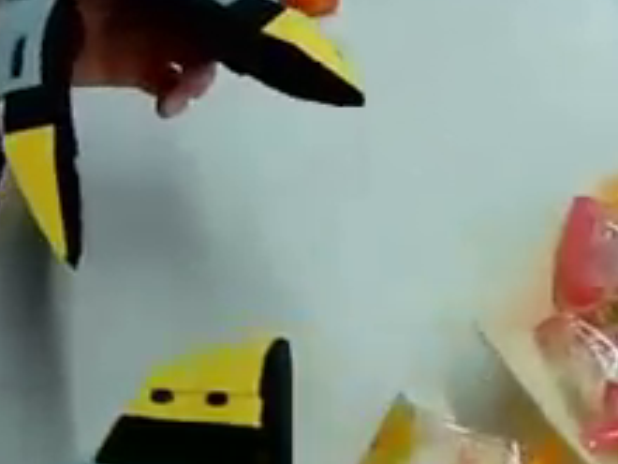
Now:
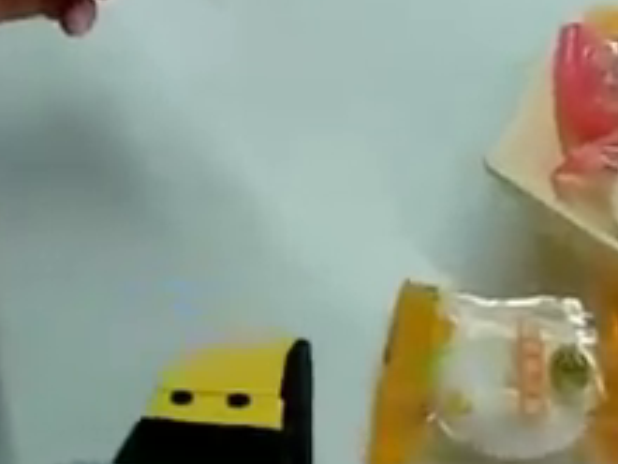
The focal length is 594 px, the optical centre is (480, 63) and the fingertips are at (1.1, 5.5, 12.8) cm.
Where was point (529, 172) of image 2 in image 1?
[513, 327]
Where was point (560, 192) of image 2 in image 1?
[535, 347]
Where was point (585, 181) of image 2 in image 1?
[558, 341]
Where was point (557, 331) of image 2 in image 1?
[492, 459]
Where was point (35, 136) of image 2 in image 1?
[127, 195]
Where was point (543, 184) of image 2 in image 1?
[522, 338]
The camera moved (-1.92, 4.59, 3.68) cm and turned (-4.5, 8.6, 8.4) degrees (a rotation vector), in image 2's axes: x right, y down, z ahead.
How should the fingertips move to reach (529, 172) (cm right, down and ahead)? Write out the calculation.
Match in image 1: (513, 327)
Lens distortion: too large to triangulate
Depth ≈ 16.3 cm
Right of the camera = (x - centre x) * depth / focal length = (529 - 480) * 16.3 / 594 = 1.3 cm
Down from the camera = (y - centre y) * depth / focal length = (172 - 63) * 16.3 / 594 = 3.0 cm
From the fingertips = (right, down, depth) - fingertips = (1.3, 3.0, 16.3) - (1.1, 5.5, 12.8) = (0.2, -2.5, 3.5) cm
Would the fingertips close on that exact spot? no
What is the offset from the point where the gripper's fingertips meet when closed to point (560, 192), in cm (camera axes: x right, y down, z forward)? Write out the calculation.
Match in image 1: (535, 347)
Lens distortion: too large to triangulate
Depth ≈ 17.0 cm
Right of the camera = (x - centre x) * depth / focal length = (560 - 480) * 17.0 / 594 = 2.3 cm
Down from the camera = (y - centre y) * depth / focal length = (192 - 63) * 17.0 / 594 = 3.7 cm
From the fingertips = (right, down, depth) - fingertips = (2.3, 3.7, 17.0) - (1.1, 5.5, 12.8) = (1.2, -1.8, 4.2) cm
Would the fingertips close on that exact spot? no
